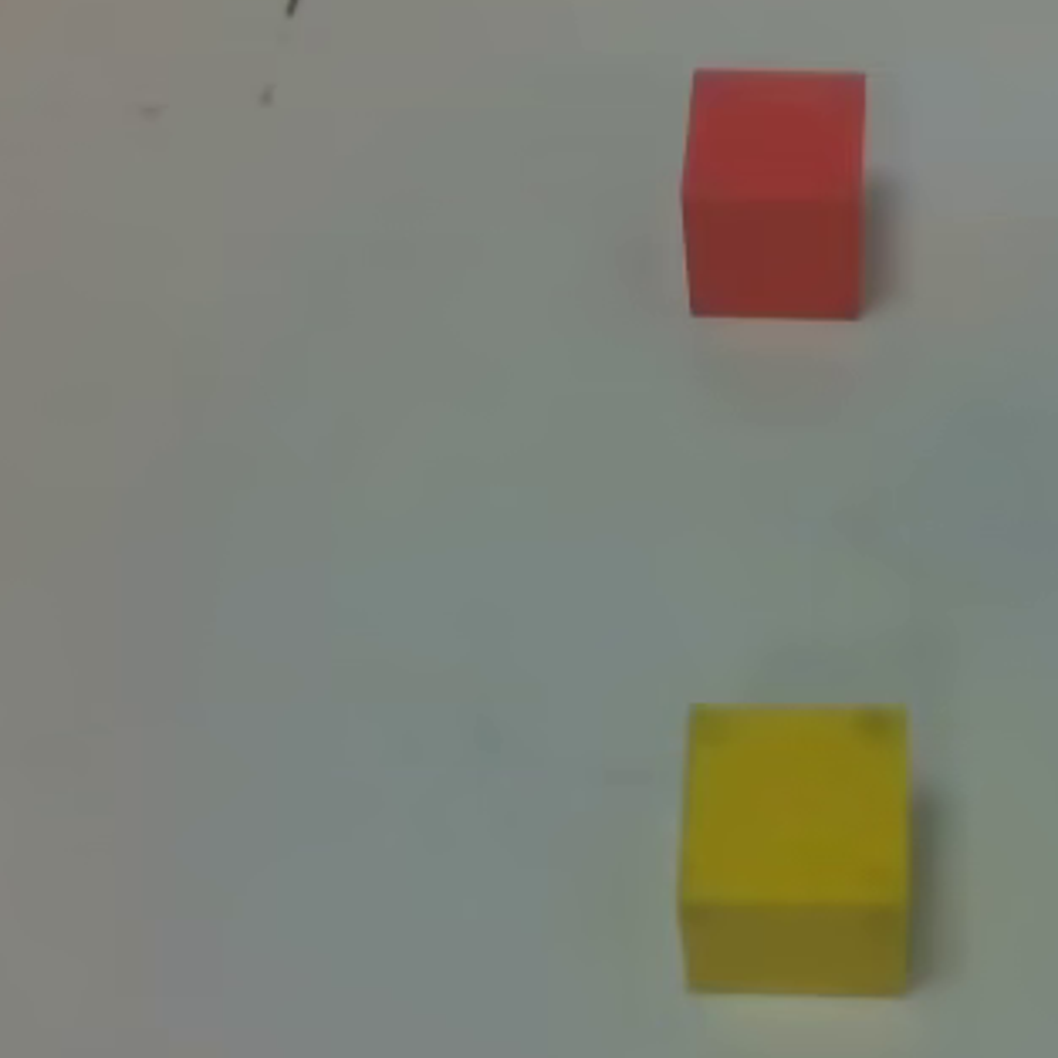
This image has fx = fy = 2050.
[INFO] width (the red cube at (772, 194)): 4 cm
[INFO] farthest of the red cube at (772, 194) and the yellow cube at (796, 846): the red cube
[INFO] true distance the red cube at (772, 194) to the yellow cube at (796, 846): 16 cm
